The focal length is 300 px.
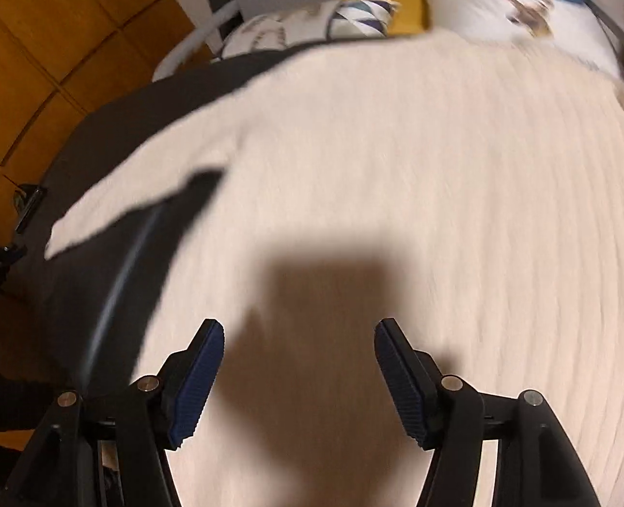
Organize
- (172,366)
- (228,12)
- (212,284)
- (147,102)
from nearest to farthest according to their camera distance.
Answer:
(172,366) → (212,284) → (147,102) → (228,12)

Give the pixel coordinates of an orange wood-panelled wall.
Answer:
[11,46]

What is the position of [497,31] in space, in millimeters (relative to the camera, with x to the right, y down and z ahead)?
(406, -469, 408)

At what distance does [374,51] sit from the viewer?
0.270 metres

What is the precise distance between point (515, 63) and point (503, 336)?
0.890 ft

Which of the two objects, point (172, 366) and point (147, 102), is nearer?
point (172, 366)

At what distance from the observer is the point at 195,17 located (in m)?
1.118

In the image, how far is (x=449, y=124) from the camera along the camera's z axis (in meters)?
0.200

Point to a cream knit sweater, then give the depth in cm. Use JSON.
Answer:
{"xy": [423, 196], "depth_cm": 18.1}

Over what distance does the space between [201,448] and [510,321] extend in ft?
0.648

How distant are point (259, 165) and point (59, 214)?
46.6 cm

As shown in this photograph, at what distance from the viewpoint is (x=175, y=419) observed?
0.062 meters

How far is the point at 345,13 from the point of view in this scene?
55.0 centimetres

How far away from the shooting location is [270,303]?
0.605 ft

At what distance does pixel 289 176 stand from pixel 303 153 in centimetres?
2.5

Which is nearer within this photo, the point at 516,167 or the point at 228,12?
the point at 516,167

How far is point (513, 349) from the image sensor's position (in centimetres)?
12.3

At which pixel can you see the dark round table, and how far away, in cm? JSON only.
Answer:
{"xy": [74, 158], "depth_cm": 53.3}

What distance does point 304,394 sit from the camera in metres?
0.151

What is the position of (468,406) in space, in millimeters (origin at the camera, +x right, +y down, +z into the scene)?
(42, 40, 64)
